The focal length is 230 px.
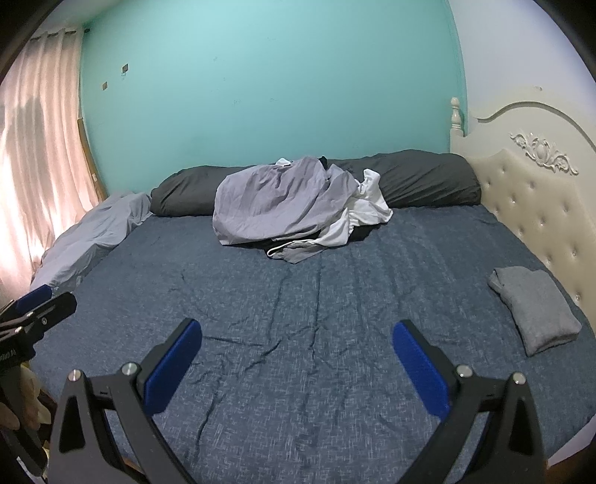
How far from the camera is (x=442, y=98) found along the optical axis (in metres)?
0.872

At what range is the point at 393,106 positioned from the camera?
0.988 meters

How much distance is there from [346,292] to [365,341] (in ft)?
0.533

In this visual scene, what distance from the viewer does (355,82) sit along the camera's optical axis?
0.948 metres

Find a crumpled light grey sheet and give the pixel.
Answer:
[93,235]

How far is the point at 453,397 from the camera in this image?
0.185 feet

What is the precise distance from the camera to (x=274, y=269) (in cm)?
72.3

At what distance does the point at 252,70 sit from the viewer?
0.959m

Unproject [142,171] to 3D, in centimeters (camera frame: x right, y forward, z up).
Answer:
(-120.2, 137.8, 66.5)

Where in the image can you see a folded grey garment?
[535,309]

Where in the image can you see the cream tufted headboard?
(540, 208)

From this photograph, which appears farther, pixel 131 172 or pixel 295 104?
pixel 131 172

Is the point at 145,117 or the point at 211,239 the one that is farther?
the point at 145,117

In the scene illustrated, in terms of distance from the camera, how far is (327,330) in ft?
1.681

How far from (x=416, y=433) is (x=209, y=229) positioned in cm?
105.1

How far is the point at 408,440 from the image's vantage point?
0.848ft

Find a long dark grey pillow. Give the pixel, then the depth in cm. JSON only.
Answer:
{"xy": [420, 182], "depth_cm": 88.6}

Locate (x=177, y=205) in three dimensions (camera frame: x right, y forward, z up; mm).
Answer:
(-665, 1121, 289)

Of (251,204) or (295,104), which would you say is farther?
(295,104)

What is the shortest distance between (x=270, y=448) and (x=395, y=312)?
0.415 m

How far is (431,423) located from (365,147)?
1288 mm

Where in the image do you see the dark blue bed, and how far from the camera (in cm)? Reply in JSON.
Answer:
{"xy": [298, 297], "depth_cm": 61.0}
